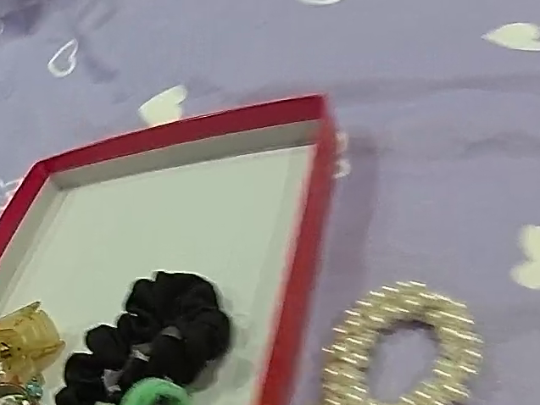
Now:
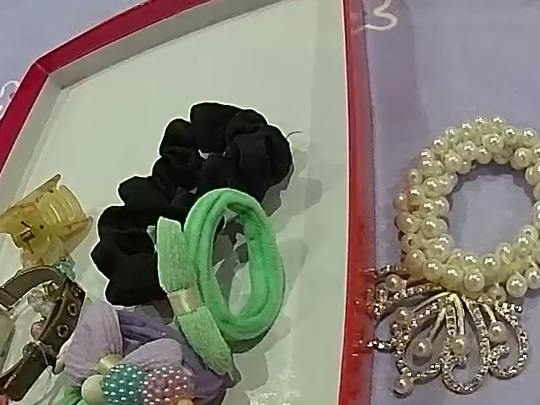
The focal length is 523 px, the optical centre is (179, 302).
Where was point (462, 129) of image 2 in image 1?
[387, 291]
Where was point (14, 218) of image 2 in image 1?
out of view
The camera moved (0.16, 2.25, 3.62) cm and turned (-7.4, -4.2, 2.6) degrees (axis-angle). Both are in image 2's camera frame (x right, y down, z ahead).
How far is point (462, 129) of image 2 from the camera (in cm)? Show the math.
Match in image 1: (387, 291)
Lens distortion: too large to triangulate
Estimated depth ≈ 13.8 cm
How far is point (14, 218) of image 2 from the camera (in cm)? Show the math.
Match in image 1: out of view, so can't triangulate
Estimated depth ≈ 22.1 cm
